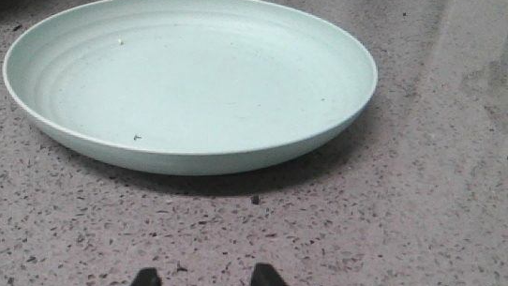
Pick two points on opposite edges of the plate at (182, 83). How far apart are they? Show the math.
True size: about 18.2 cm
Edges: (6, 84), (375, 84)
Size in pixels = 375 - 6 = 369 px
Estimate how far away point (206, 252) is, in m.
0.179
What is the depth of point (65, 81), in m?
0.275
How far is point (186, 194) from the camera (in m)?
0.205
